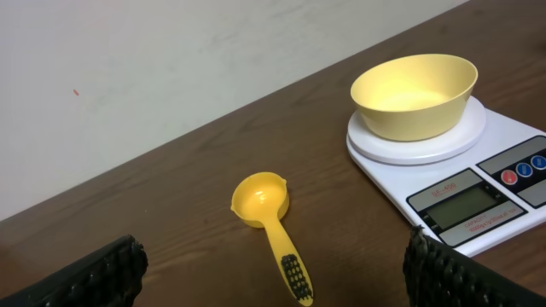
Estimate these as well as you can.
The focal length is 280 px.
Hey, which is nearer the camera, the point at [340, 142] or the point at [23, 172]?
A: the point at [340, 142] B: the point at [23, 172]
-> A
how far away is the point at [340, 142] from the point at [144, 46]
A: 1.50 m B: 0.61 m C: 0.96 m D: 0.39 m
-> D
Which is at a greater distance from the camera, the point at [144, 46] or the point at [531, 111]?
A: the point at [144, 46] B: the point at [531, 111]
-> A
